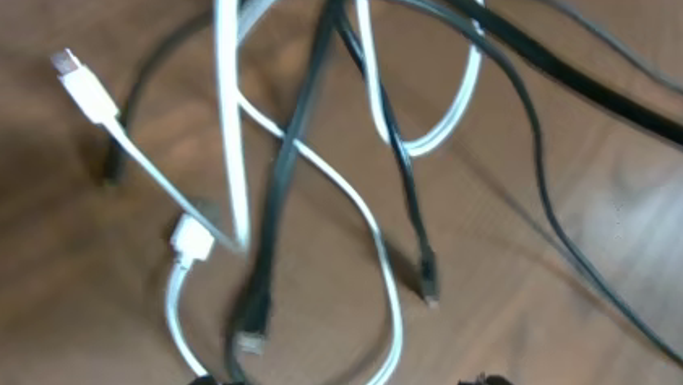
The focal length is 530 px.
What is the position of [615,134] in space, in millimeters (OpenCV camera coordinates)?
(203, -43, 386)

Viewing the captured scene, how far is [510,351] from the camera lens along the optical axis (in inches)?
11.22

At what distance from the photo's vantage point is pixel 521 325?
0.294 metres

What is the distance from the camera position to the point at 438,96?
319 mm

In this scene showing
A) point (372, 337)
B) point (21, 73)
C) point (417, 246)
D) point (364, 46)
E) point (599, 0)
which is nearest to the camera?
point (21, 73)

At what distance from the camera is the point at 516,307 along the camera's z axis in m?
0.297

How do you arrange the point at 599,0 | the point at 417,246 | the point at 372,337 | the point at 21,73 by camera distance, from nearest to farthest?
the point at 21,73, the point at 372,337, the point at 417,246, the point at 599,0

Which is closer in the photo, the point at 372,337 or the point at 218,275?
the point at 218,275

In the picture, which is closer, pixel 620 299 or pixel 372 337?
pixel 372 337

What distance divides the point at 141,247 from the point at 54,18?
4.25 inches

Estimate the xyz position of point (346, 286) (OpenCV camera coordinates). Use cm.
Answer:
(0.3, 4.6, 25.5)

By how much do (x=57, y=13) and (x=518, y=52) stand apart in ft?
0.876

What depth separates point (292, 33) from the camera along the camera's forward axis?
11.29 inches

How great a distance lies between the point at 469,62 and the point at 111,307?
0.830 ft

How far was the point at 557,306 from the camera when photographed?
0.310 meters

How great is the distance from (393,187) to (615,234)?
0.176 metres

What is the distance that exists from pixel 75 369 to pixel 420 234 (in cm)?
17.3

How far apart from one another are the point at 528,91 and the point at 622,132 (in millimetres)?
92

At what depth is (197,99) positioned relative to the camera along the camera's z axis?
251 mm

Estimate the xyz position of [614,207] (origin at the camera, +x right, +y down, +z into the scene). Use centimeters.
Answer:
(18.9, 1.0, 36.1)

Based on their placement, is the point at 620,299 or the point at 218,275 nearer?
the point at 218,275

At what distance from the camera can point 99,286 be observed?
20.9cm

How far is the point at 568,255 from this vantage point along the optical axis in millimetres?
327
